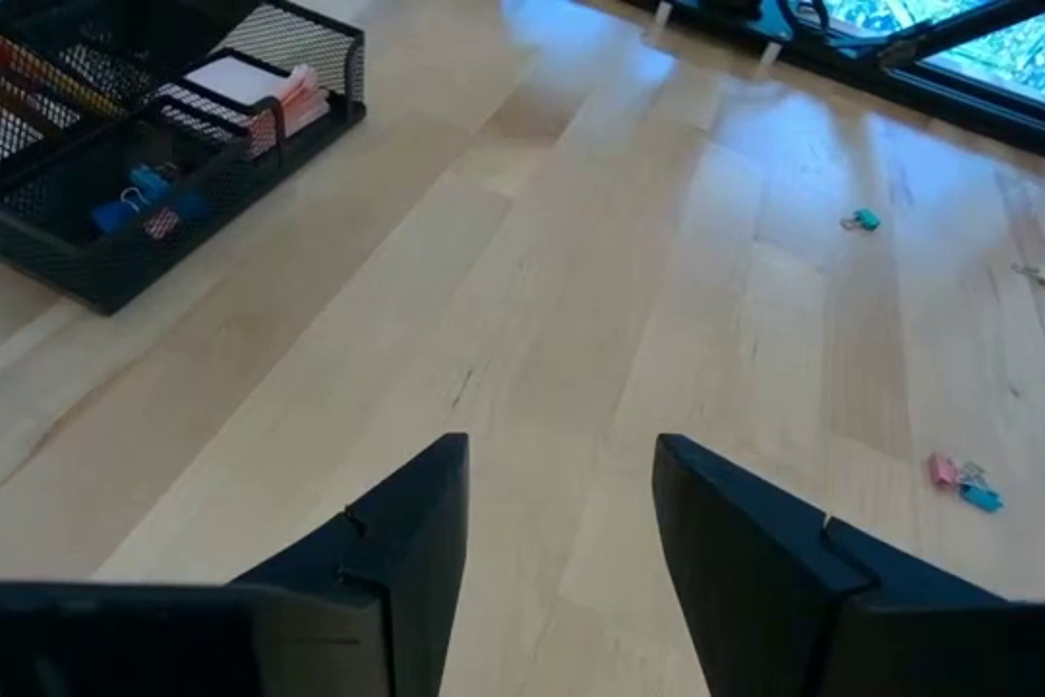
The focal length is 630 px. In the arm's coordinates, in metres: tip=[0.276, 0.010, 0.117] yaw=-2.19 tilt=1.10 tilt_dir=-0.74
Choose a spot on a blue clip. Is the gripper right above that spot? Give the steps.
Blue clip: at (982, 496)
Going straight down, the gripper lands at: (428, 674)
Error right in the picture ≈ 0.257 m
Error up in the picture ≈ 0.090 m
Picture right, in the arm's axes = (cos(yaw), sin(yaw)) = (cos(-2.19), sin(-2.19)) = (-0.580, -0.814)
Picture up, in the arm's axes = (-sin(yaw), cos(yaw)) = (0.814, -0.580)
Move = error right · picture right + error up · picture up = 0.257 · (-0.580, -0.814) + 0.090 · (0.814, -0.580) = (-0.076, -0.261) m
Target = tip + move = (0.276, 0.010) + (-0.076, -0.261) = (0.200, -0.251) m
Length of the move = √((-0.076)² + (-0.261)²) = 0.272 m
Lined up (within 0.02 m)? 0.272 ≥ 0.02, so no
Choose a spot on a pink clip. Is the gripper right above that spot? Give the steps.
Pink clip: at (943, 473)
Going straight down, the gripper lands at: (428, 674)
Error right in the picture ≈ 0.245 m
Error up in the picture ≈ 0.102 m
Picture right, in the arm's axes = (cos(yaw), sin(yaw)) = (cos(-2.19), sin(-2.19)) = (-0.580, -0.814)
Picture up, in the arm's axes = (-sin(yaw), cos(yaw)) = (0.814, -0.580)
Move = error right · picture right + error up · picture up = 0.245 · (-0.580, -0.814) + 0.102 · (0.814, -0.580) = (-0.059, -0.259) m
Target = tip + move = (0.276, 0.010) + (-0.059, -0.259) = (0.217, -0.249) m
Length of the move = √((-0.059)² + (-0.259)²) = 0.266 m
Lined up (within 0.02 m)? 0.266 ≥ 0.02, so no
